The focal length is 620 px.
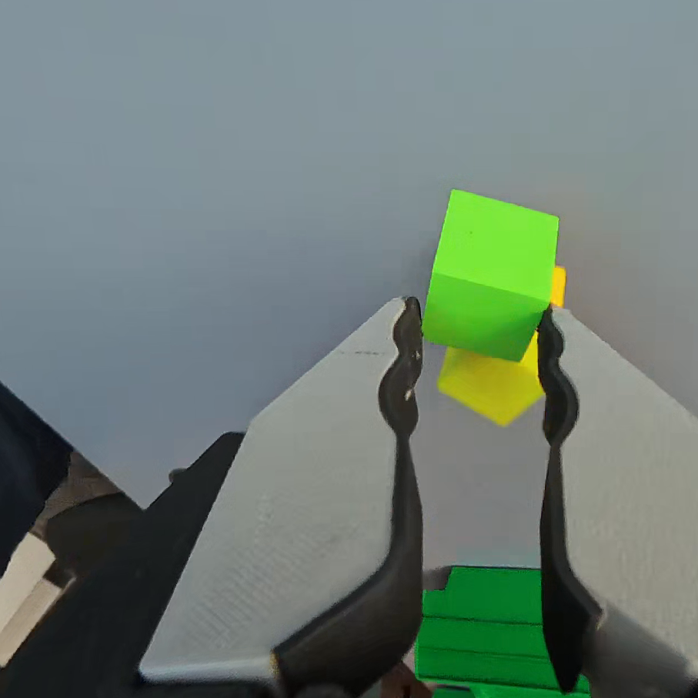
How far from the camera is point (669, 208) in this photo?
19.6 cm

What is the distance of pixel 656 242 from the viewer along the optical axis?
0.676ft

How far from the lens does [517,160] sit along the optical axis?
20.6 cm

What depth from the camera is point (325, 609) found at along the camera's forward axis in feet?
0.227

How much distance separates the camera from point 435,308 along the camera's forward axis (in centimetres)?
13.5

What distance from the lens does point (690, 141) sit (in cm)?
18.0

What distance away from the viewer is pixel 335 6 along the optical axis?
0.196m

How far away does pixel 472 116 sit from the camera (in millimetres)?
202
